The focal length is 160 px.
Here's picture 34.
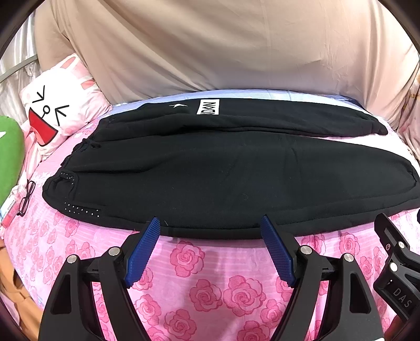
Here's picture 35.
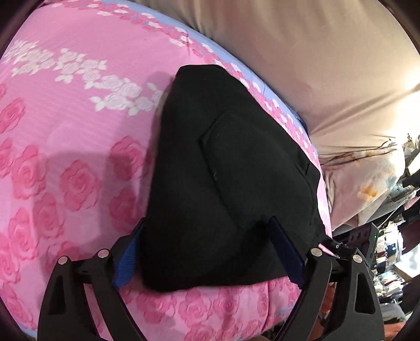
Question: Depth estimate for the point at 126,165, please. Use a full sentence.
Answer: The depth of the point at 126,165 is 118 millimetres.

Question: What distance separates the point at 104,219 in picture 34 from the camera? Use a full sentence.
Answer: Along the camera's viewing axis, the point at 104,219 in picture 34 is 170 millimetres out.

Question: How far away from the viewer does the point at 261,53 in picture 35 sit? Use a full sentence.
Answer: The point at 261,53 in picture 35 sits 371 millimetres from the camera.

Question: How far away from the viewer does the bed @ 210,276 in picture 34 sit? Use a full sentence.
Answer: Measured from the camera, the bed @ 210,276 in picture 34 is 135 millimetres away.

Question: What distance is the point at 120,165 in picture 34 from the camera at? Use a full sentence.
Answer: Seen from the camera, the point at 120,165 in picture 34 lies at a depth of 224 millimetres.

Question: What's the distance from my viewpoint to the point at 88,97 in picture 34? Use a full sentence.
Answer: The z-distance from the camera to the point at 88,97 in picture 34 is 434 millimetres.

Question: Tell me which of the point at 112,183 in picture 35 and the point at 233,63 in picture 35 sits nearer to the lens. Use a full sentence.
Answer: Weighing the point at 112,183 in picture 35 against the point at 233,63 in picture 35 for camera distance, the nearer is the point at 112,183 in picture 35.

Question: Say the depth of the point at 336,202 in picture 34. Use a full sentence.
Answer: The distance from the camera to the point at 336,202 in picture 34 is 155 millimetres.

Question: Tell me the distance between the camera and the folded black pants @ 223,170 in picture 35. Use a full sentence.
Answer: The distance between the lens and the folded black pants @ 223,170 in picture 35 is 125 millimetres.

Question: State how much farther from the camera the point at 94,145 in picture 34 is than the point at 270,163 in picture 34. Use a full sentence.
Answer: Relative to the camera, the point at 94,145 in picture 34 is deeper than the point at 270,163 in picture 34 by 67 millimetres.

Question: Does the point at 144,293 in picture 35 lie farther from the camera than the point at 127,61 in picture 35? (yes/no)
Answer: No.

